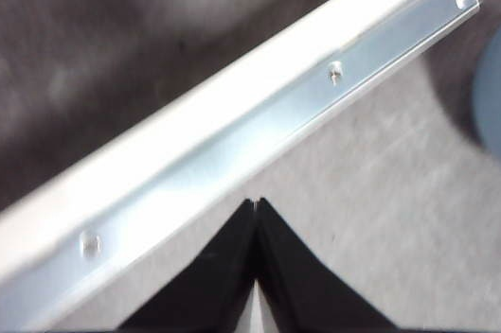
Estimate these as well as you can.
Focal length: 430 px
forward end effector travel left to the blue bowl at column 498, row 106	10cm.
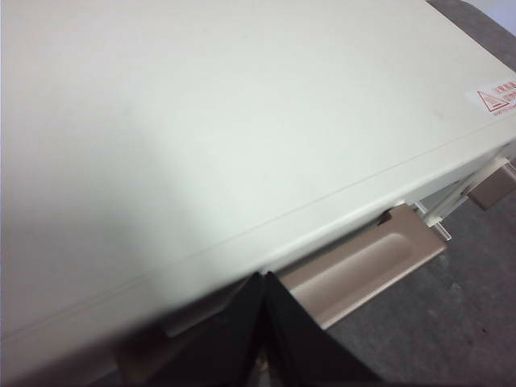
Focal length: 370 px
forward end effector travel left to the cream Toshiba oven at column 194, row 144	4cm.
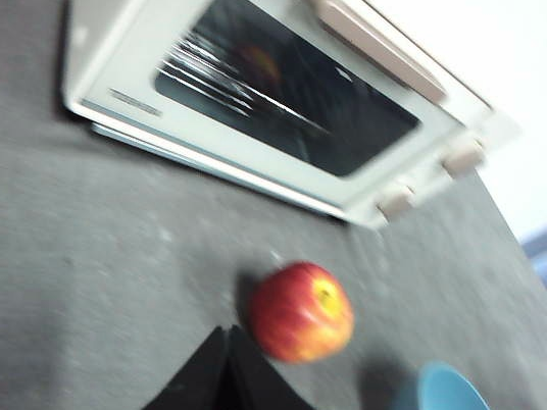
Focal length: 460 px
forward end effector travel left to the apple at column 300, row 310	18cm.
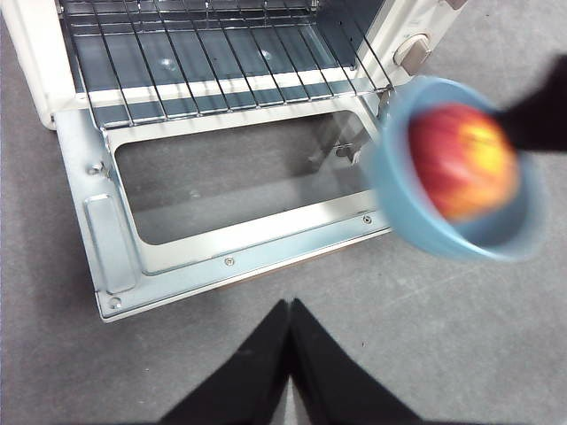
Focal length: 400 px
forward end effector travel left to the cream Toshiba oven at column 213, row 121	24cm.
